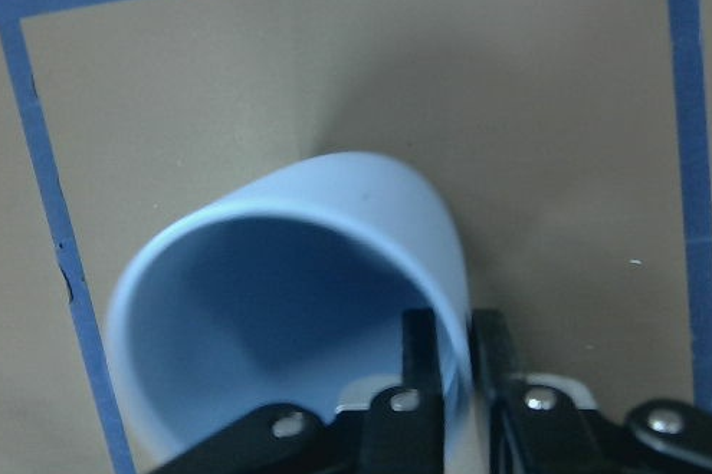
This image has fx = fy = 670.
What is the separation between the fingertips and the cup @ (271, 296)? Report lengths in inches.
2.9in in a straight line.

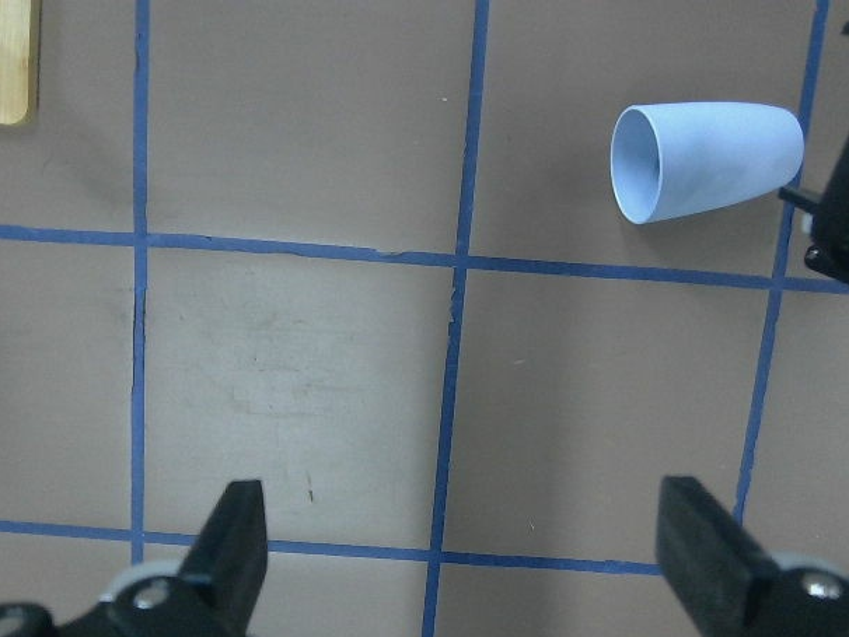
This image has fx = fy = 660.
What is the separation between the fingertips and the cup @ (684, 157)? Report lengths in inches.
12.6in in a straight line.

